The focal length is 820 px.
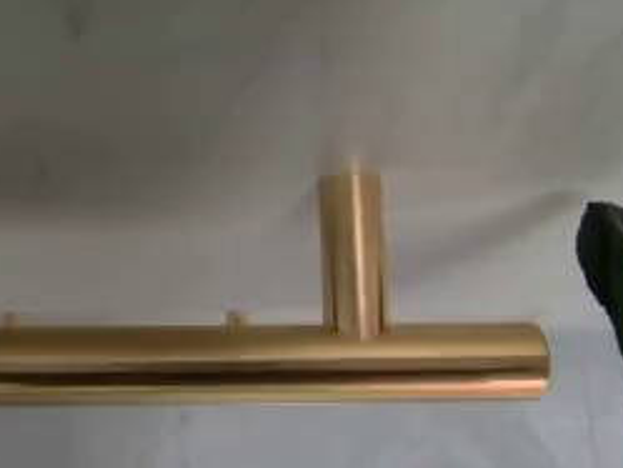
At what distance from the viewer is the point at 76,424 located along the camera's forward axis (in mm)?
508

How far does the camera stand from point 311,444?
530 mm

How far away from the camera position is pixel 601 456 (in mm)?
561

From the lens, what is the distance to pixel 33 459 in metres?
0.502

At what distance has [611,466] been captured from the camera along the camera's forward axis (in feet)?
1.841
